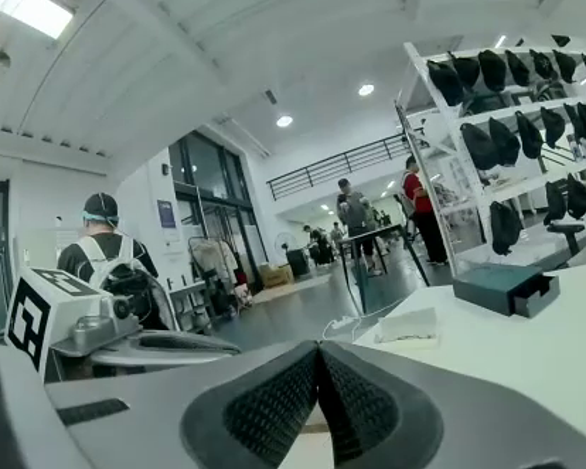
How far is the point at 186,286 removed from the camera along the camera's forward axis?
2.970m

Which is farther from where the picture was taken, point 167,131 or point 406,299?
point 167,131

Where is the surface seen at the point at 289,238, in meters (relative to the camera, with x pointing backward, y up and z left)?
(-5.876, -0.115, 0.100)

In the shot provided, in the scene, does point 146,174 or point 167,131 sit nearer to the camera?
point 167,131

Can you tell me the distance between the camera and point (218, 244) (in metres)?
4.025

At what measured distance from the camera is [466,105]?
1.002 m

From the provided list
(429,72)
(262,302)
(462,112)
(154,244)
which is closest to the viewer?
(429,72)

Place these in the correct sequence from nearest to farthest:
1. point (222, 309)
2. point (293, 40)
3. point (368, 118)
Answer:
1. point (293, 40)
2. point (222, 309)
3. point (368, 118)

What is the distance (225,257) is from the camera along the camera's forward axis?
158.54 inches

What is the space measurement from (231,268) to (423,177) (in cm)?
360.4

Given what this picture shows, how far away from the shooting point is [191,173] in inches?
181.37

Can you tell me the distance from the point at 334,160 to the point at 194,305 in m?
4.806

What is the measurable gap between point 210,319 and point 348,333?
2476 millimetres

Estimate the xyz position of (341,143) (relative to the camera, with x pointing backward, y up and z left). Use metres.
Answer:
(-5.711, 2.576, -1.340)

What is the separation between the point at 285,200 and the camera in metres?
5.936

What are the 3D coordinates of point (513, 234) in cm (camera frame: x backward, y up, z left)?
(-71.7, 0.6, -103.7)

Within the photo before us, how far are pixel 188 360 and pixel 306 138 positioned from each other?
645.4cm

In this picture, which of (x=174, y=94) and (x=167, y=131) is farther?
(x=167, y=131)

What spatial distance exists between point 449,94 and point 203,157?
550.3 cm

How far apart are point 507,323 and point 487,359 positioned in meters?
0.132

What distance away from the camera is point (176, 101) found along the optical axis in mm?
1871

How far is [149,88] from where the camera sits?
1665 mm

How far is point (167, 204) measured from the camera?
3.381 metres
